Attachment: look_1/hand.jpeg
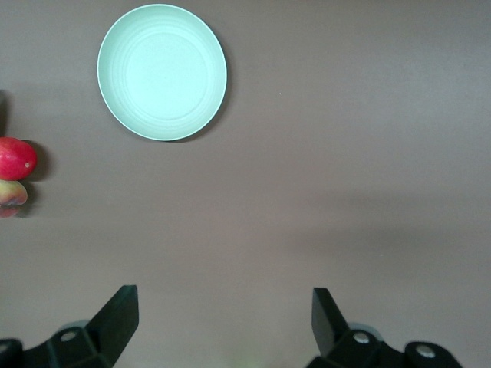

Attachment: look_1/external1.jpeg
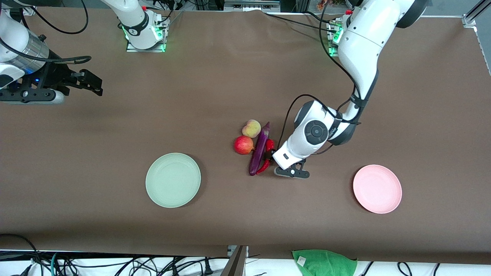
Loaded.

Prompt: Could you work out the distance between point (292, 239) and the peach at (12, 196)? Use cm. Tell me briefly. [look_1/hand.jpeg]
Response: It's about 53.5 cm.

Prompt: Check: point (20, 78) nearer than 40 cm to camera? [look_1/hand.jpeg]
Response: no

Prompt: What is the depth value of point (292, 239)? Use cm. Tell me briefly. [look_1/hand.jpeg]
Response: Roughly 58.8 cm from the viewpoint.

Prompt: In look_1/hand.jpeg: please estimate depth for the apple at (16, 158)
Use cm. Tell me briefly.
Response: 51.9 cm.

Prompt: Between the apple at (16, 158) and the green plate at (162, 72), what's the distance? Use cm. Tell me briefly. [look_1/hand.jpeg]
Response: roughly 29.8 cm

